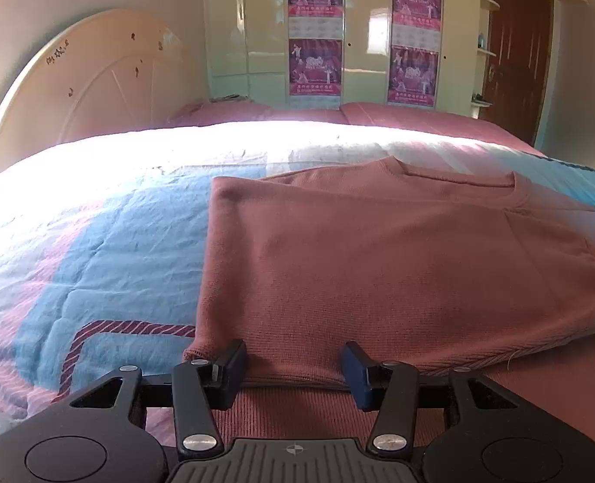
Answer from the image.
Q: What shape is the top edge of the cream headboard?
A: Its top edge is a rounded, curved arch.
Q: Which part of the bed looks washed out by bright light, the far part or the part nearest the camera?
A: The far part
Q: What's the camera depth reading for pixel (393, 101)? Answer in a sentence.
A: Looking through the camera, pixel (393, 101) is about 232.3 cm away.
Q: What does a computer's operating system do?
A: It manages the computer's hardware and lets other programs run.
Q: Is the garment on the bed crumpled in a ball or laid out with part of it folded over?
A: Laid out with part folded over
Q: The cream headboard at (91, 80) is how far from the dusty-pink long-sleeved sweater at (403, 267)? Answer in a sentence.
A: The vector from the dusty-pink long-sleeved sweater at (403, 267) to the cream headboard at (91, 80) has a length of 109.7 cm.
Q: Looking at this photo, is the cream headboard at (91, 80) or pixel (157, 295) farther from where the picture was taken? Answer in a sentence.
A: Seen from the camera, of the cream headboard at (91, 80) and pixel (157, 295) the further one is the cream headboard at (91, 80).
